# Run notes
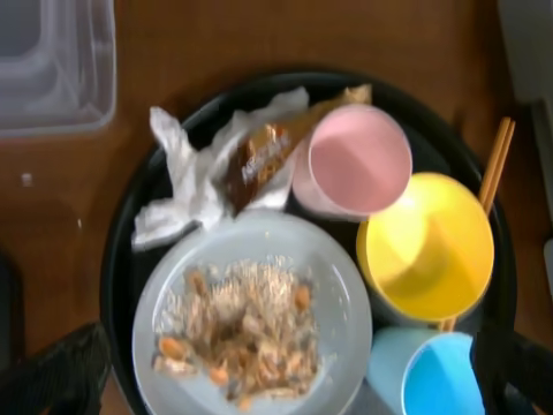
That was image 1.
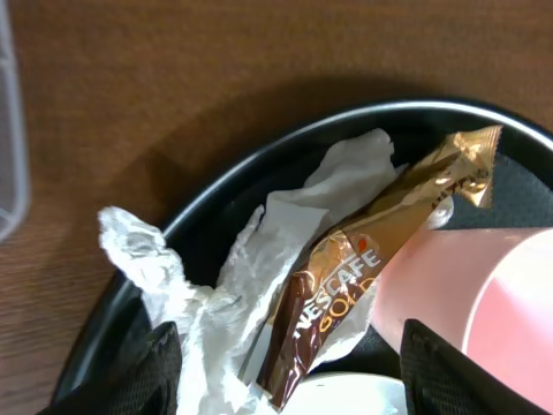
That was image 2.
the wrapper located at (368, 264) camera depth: 14.8 cm.
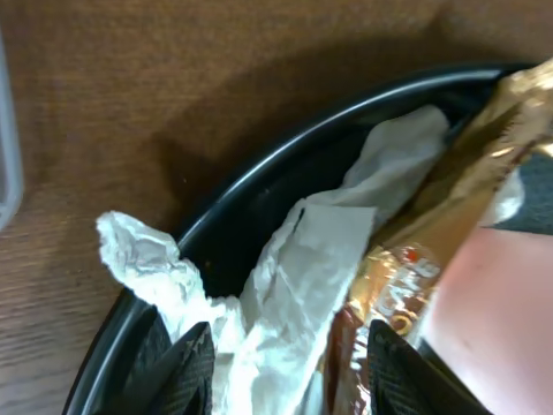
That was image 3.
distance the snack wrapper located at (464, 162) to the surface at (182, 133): 10.3 cm.
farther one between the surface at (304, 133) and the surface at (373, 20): The surface at (373, 20).
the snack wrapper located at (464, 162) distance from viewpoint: 13.2 cm.
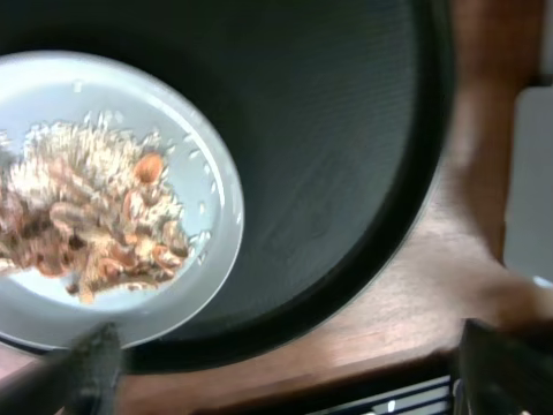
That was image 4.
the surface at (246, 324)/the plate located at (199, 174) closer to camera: The plate located at (199, 174).
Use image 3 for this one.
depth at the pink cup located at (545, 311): 9.6 cm.
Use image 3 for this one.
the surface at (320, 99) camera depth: 15.0 cm.
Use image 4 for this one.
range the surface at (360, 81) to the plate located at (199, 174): 12.3 cm.
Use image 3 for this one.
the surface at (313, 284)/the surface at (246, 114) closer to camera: The surface at (313, 284).
